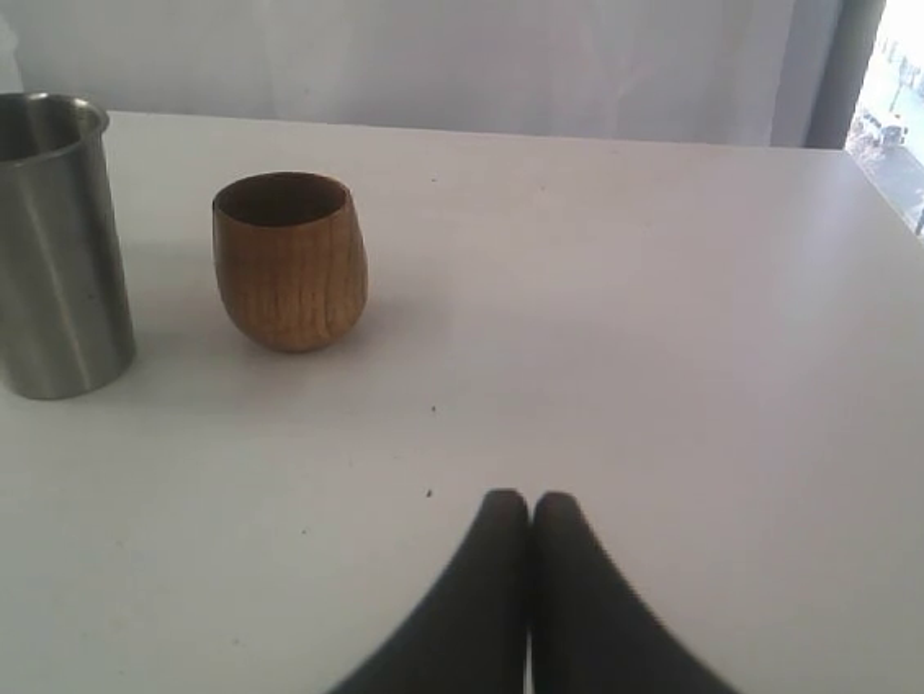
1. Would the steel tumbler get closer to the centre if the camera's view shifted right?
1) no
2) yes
1
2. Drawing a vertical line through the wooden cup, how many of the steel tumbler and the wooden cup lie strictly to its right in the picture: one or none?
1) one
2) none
2
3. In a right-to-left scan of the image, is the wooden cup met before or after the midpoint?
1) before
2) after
2
